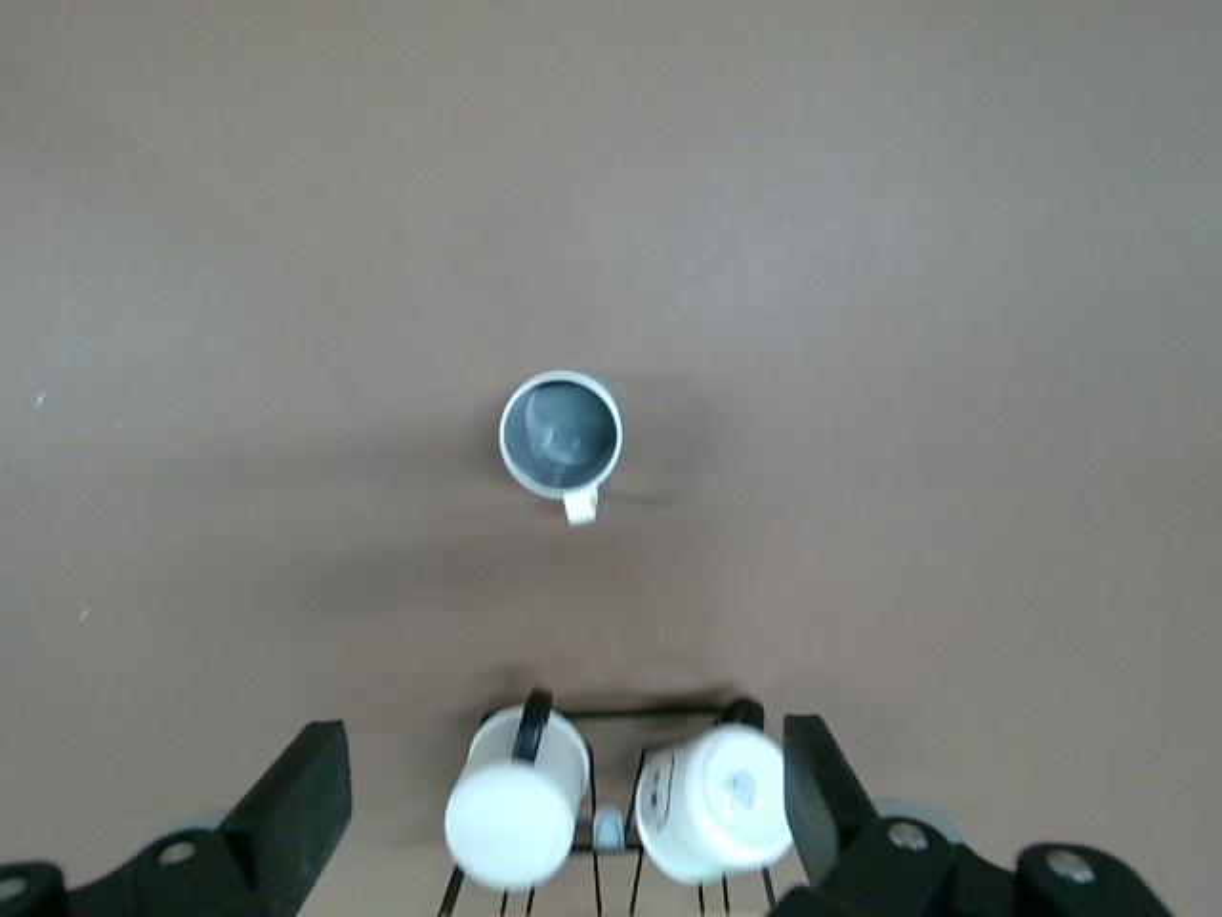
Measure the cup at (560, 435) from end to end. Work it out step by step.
True span: about 9.4 cm
Edge pixels: (538, 493), (584, 375)
Span in the image = sqrt((584 - 538)^2 + (493 - 375)^2) = 127 px
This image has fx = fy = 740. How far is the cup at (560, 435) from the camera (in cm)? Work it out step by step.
Distance = focal length * true span / span in the image = 740 * 9.4 / 127 = 54.8 cm
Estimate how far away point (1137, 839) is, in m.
0.630
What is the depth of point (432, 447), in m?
0.591
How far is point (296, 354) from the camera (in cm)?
58.1
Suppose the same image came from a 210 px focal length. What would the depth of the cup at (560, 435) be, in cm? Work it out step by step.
Distance = focal length * true span / span in the image = 210 * 9.4 / 127 = 15.5 cm
